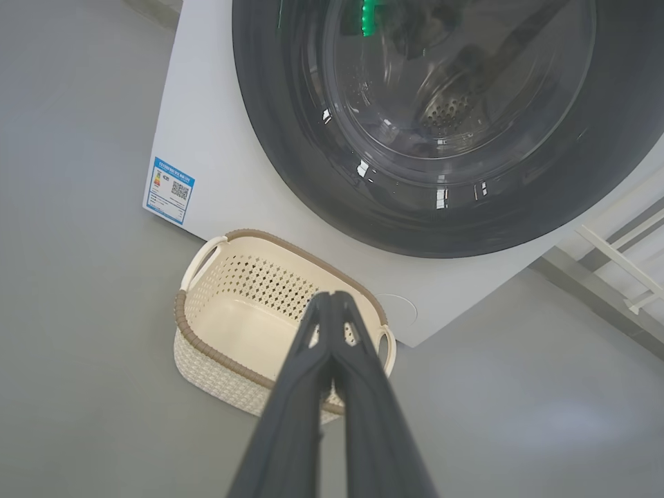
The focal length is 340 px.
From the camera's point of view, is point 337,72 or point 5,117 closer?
point 337,72

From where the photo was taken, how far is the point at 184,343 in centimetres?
37.7

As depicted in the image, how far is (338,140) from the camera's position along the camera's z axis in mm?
423

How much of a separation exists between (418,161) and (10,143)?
0.64 meters

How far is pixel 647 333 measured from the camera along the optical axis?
1399mm

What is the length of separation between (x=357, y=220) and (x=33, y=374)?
41.6cm

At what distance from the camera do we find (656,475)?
2.759 ft

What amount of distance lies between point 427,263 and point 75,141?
644 mm

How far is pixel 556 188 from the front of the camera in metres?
0.38

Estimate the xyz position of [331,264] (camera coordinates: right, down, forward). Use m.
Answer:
(0.001, 0.027, 0.564)

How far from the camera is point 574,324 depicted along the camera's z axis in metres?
1.23

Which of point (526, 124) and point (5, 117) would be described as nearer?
point (526, 124)

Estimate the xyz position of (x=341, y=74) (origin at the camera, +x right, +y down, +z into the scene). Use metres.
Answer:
(0.012, -0.212, 0.403)

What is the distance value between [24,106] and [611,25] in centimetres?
85.4

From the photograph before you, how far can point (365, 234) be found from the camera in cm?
46.2

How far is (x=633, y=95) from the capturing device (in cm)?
31.0

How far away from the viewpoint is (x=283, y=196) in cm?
49.5

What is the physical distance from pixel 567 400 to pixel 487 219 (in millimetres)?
757

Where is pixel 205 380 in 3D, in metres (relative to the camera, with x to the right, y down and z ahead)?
(-0.151, 0.159, 0.412)

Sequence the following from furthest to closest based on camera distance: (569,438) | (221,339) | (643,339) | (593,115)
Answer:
(643,339) > (569,438) > (221,339) > (593,115)

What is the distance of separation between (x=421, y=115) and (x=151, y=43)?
0.78 metres

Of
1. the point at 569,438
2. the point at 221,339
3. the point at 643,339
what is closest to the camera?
the point at 221,339
